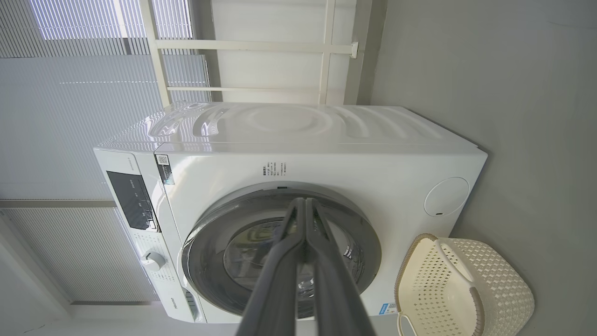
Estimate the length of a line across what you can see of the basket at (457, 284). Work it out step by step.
True size ≈ 27.9 cm
Endpoints: (395, 284), (526, 284)
Size in pixels = 526 − 395 = 131 px
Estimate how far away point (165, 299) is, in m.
0.644
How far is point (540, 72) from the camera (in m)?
0.364
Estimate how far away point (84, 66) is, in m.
1.064
